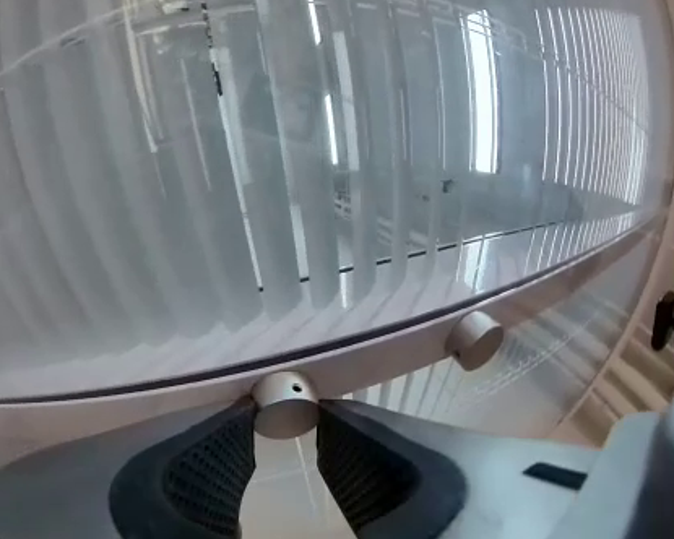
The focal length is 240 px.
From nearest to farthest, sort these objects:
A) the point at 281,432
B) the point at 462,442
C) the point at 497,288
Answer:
the point at 462,442 < the point at 281,432 < the point at 497,288

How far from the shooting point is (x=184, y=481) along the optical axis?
5.4cm

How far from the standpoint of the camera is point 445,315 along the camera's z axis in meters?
0.130

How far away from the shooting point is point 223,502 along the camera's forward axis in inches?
2.91

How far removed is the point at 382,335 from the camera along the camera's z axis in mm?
112

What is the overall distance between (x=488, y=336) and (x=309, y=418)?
3.91 inches

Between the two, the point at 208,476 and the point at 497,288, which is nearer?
the point at 208,476

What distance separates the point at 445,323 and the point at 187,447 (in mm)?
131

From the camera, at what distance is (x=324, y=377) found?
0.113 m

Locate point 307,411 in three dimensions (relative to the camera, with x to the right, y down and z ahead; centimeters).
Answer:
(-1.1, 6.6, 10.3)

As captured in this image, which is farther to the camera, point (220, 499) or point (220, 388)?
point (220, 388)

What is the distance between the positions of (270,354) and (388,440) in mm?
66

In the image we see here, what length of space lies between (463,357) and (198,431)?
0.123 meters

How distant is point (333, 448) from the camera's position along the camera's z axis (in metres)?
0.093

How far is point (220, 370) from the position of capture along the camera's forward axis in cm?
10.3

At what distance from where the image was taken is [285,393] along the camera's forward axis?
101 mm

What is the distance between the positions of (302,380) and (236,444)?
0.042 m

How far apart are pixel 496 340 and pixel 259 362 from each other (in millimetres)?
133

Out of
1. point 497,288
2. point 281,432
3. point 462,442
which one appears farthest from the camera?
point 497,288

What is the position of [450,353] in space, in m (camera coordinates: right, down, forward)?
(0.062, 0.043, 0.126)

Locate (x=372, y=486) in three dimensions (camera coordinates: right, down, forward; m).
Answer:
(0.016, 0.076, 0.071)

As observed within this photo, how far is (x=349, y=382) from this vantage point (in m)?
0.122
